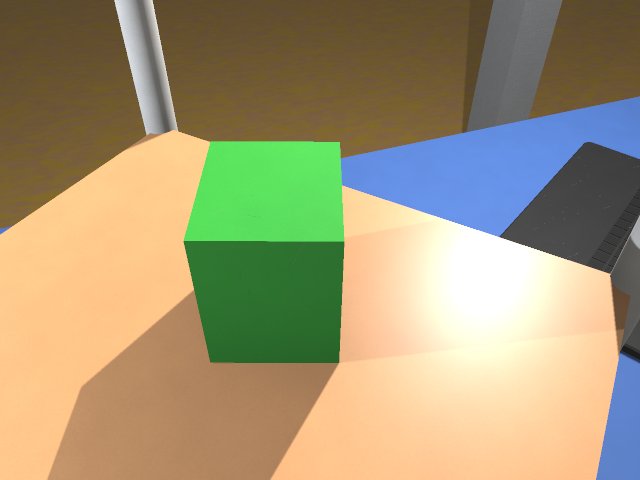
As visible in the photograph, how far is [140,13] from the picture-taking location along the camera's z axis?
285mm

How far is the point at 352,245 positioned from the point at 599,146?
2.356 feet

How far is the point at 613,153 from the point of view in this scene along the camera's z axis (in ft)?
2.69

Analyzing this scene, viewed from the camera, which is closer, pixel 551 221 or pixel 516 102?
pixel 551 221

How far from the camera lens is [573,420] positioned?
194mm

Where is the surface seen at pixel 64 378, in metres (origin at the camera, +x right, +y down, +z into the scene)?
(-0.095, 0.051, 0.206)

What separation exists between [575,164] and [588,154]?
38mm

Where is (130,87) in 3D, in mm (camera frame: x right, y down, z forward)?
(-806, -648, 2360)

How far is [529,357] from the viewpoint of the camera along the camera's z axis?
0.21 meters

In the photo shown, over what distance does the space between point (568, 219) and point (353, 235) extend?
53.7cm

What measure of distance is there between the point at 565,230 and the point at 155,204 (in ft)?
1.86

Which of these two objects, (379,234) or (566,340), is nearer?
(566,340)

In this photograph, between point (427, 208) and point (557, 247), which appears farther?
point (427, 208)

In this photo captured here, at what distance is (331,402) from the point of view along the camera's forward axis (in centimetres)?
19.9

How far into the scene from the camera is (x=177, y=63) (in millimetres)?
2533

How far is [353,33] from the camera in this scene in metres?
2.79

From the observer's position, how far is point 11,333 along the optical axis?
22.1 cm
